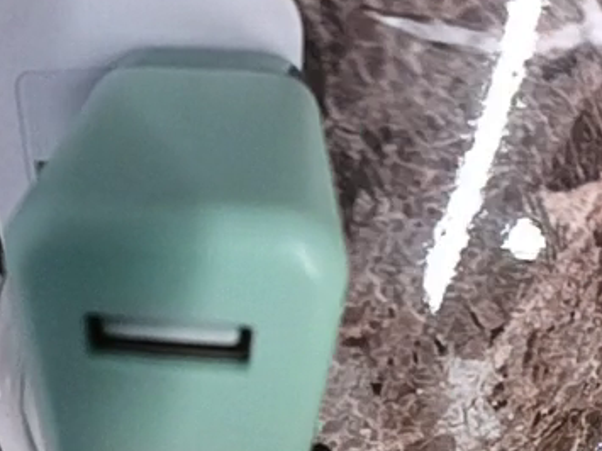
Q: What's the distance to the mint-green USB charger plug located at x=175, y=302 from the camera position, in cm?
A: 4.8 centimetres
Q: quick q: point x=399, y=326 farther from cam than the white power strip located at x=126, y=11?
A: yes
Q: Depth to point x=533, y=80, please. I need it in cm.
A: 11.1 centimetres
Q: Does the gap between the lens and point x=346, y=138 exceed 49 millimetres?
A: yes
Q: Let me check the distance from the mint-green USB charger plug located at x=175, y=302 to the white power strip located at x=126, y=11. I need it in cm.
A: 4.7 centimetres
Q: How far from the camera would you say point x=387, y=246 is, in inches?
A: 5.1 inches
